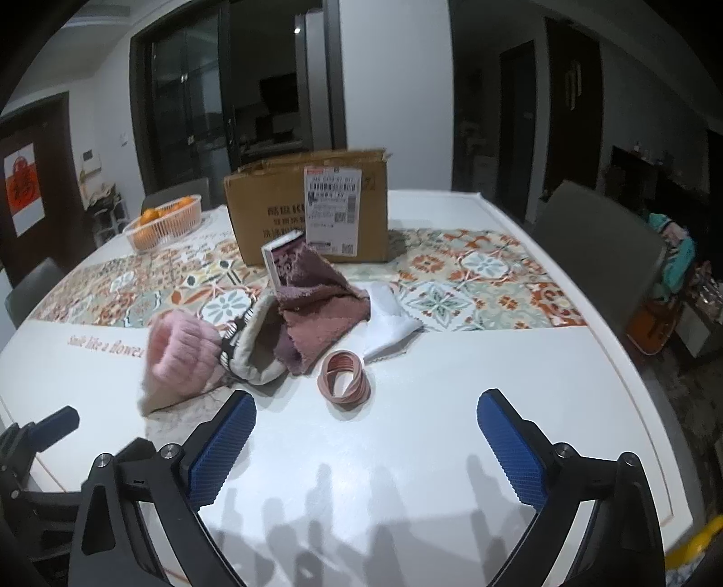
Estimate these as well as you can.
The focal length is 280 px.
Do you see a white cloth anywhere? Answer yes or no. yes
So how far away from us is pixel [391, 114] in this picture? The distance between the lens and pixel [391, 114] is 121.0 centimeters.
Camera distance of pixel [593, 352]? Seen from the camera, pixel [593, 352] lies at a depth of 23.6 centimeters.
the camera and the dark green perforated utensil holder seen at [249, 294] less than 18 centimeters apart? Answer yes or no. I don't see any dark green perforated utensil holder in this image.
